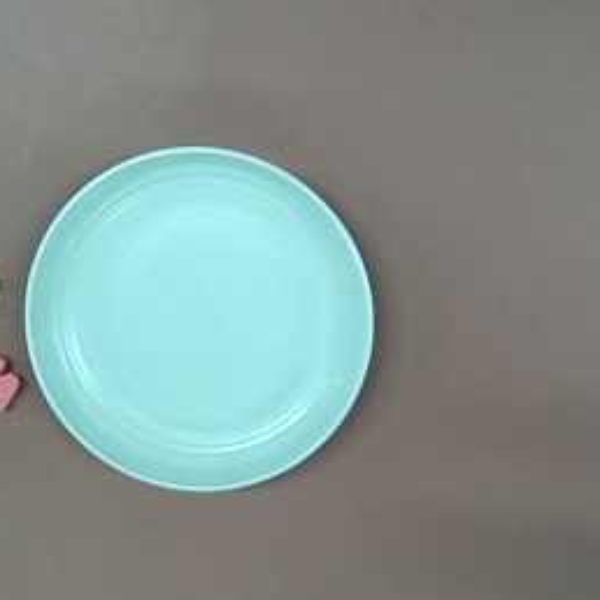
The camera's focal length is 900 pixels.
* **the blue plate - width:** 7.8 in.
* **estimated depth of the blue plate:** 20.8 in.
